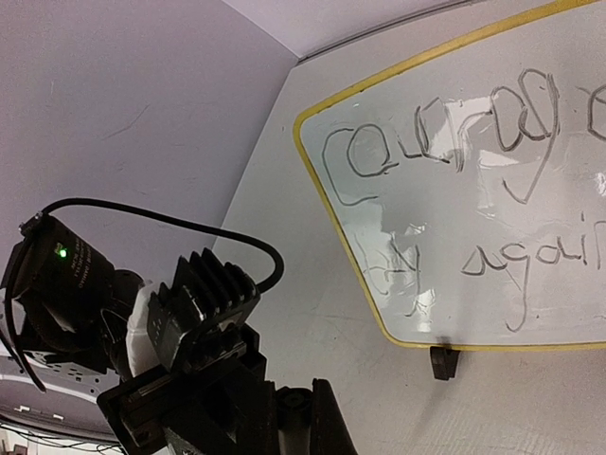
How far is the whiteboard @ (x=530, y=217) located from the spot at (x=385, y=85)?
Around 11.2 cm.
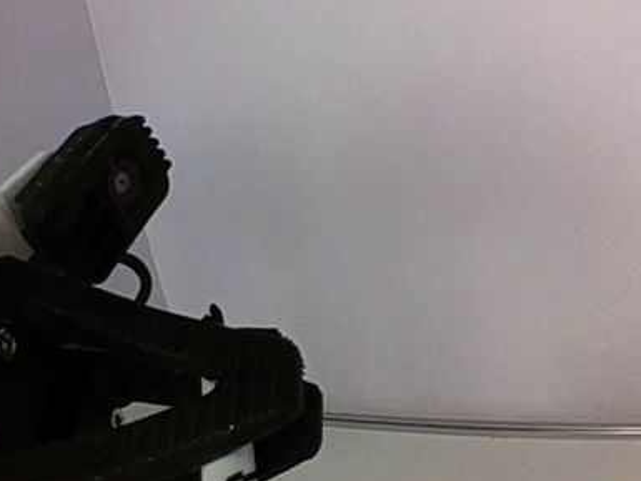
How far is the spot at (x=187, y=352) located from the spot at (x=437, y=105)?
Around 55.6 cm.
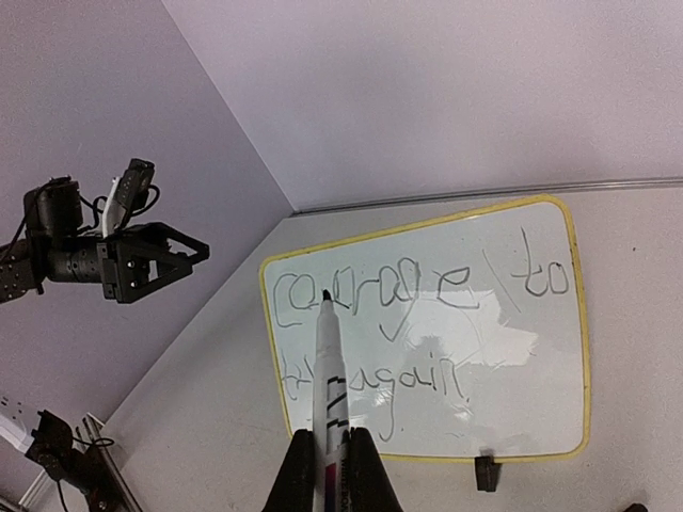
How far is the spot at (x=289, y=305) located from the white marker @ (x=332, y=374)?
Around 26.2 cm.
